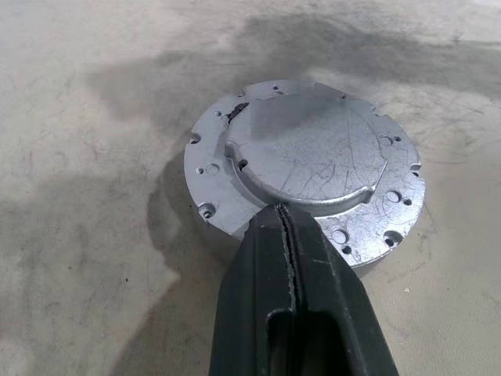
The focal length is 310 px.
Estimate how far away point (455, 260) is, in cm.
13.4
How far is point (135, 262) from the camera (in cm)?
12.8
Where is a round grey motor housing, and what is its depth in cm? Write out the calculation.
Pixel: (308, 146)
Edge pixels: (184, 163), (424, 181)
Size in the image = sqrt((424 - 184)**2 + (181 - 163)**2) = 241 px
Real size ~ 8.9 cm
Depth = focal length * real size / size in the image = 310 * 8.9 / 241 = 11.4 cm
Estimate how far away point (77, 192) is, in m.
0.15
